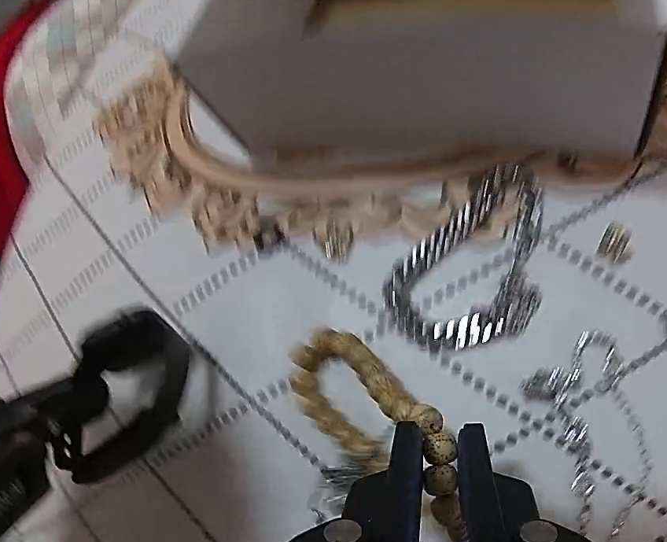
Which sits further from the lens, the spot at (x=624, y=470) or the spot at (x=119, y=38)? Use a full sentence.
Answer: Ranking the spot at (x=119, y=38) and the spot at (x=624, y=470) by depth, the farther comes out as the spot at (x=119, y=38).
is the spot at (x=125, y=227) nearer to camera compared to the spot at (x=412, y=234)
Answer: no
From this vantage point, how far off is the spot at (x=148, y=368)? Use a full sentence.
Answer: In this image, the depth of the spot at (x=148, y=368) is roughly 204 mm.
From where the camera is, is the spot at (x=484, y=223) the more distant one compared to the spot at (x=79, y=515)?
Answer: no
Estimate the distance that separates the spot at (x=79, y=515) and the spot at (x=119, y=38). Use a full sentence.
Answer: The Euclidean distance from the spot at (x=79, y=515) to the spot at (x=119, y=38) measures 349 mm.
